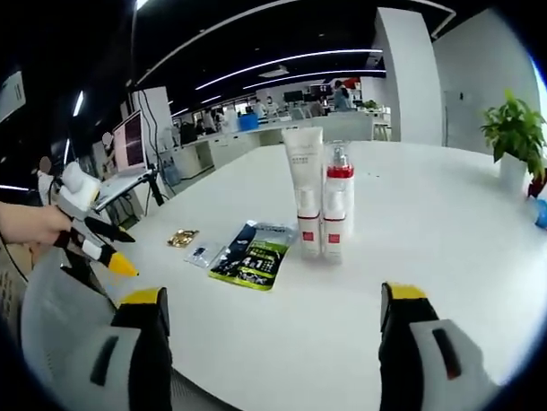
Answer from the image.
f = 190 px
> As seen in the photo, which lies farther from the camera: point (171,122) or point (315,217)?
point (171,122)
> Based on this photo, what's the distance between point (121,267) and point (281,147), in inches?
40.7
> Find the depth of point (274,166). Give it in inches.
30.0
